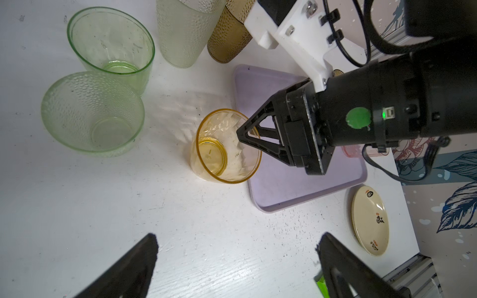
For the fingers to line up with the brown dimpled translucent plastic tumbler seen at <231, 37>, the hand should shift 0.7 cm to the left.
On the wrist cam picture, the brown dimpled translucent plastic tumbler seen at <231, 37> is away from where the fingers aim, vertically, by 11.0 cm up.
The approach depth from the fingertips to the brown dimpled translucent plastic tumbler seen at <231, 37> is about 24.4 cm.
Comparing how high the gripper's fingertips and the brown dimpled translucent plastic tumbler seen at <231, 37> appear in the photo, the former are lower.
